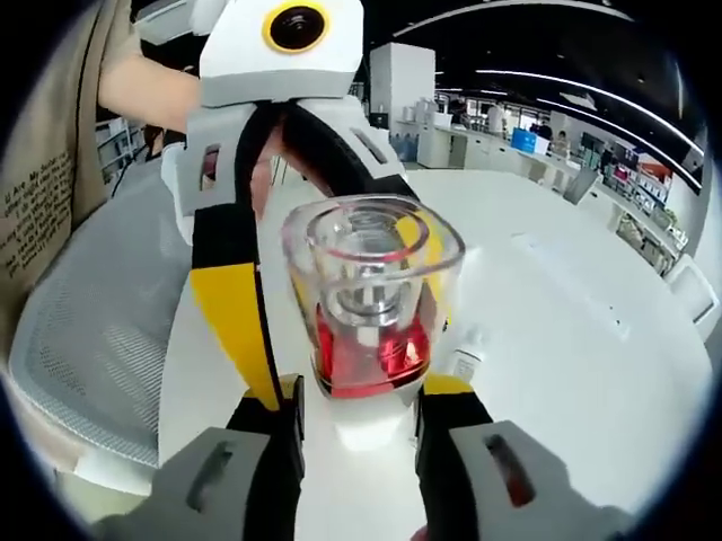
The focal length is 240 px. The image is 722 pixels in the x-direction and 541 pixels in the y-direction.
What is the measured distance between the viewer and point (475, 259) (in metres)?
0.326

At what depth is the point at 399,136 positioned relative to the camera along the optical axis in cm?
387.8

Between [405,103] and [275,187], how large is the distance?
169.22 inches

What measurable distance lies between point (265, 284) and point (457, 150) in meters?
3.950

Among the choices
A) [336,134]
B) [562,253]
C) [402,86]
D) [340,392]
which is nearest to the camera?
[340,392]

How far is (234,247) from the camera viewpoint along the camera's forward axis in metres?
0.065

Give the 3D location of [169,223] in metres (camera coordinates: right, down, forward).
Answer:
(-0.343, -0.084, 0.325)

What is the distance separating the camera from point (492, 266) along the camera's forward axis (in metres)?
0.311

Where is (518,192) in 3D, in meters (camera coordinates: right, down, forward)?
(0.525, -0.256, 0.621)

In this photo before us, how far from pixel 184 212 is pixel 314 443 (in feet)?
0.567

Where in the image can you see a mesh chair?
[90,338]

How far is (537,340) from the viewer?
203 mm

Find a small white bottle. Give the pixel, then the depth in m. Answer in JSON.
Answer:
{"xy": [465, 363], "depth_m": 0.167}

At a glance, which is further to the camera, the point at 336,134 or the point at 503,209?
the point at 503,209

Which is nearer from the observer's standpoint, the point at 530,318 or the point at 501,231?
the point at 530,318

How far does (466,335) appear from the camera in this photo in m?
0.221

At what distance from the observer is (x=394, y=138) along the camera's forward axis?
3.945 metres

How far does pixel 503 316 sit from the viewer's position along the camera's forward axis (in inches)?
9.32

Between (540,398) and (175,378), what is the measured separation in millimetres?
362
